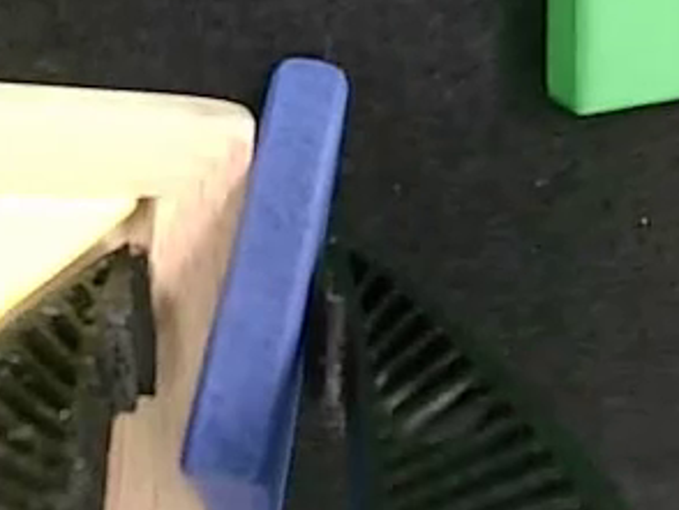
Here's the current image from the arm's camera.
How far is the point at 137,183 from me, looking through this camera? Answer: Depth: 0.123 m.
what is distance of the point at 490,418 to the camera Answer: That's 0.104 m.
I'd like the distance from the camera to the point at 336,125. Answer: Roughly 0.124 m from the viewpoint.
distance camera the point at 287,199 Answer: Maybe 0.120 m.
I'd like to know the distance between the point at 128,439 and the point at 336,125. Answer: Close to 0.050 m.
